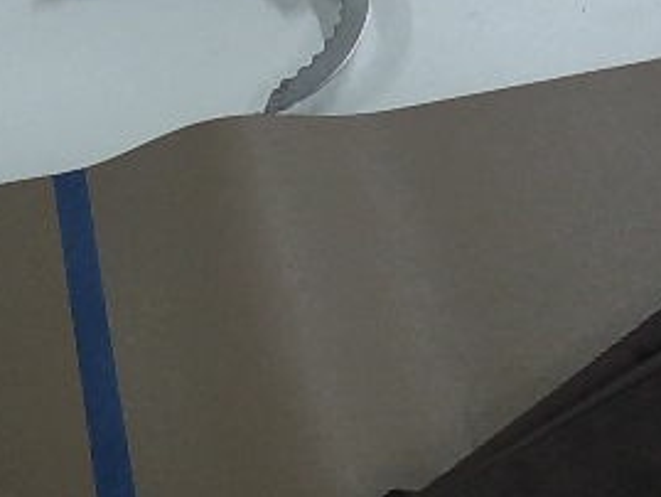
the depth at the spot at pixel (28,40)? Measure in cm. The spot at pixel (28,40) sits about 52.3 cm away.
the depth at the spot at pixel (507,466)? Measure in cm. The spot at pixel (507,466) sits about 29.4 cm away.
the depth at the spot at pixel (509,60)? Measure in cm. The spot at pixel (509,60) sits about 51.8 cm away.
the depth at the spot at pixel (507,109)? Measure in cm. The spot at pixel (507,109) sits about 36.4 cm away.
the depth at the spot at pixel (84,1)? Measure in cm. The spot at pixel (84,1) sits about 53.6 cm away.
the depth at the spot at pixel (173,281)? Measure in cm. The spot at pixel (173,281) sits about 32.9 cm away.
